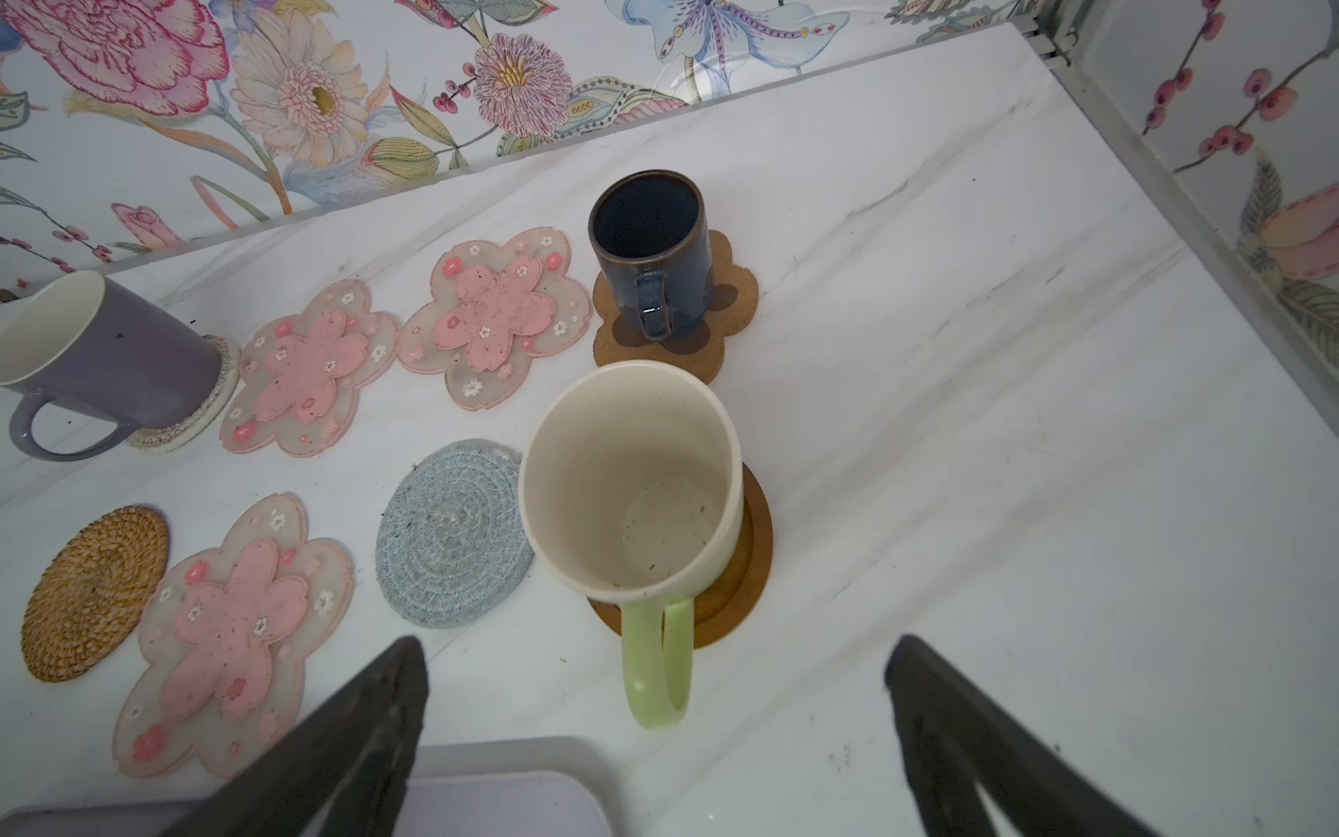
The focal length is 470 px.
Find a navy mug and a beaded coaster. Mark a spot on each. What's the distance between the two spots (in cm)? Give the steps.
Navy mug: at (648, 216), depth ≈ 27.9 cm
Beaded coaster: at (453, 547), depth ≈ 28.3 cm
Offset in the image plane ≈ 22.0 cm
Depth offset = 28.3 - 27.9 = 0.4 cm
Straight-line distance = √(offset in the image plane² + depth offset²) = √(22.0² + 0.4²) = 22.0 cm
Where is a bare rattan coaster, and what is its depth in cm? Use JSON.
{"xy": [95, 588], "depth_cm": 32.8}
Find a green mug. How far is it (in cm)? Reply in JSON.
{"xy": [630, 466], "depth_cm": 23.9}
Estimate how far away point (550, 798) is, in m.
0.219
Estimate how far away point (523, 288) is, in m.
0.366
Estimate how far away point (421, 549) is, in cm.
28.8
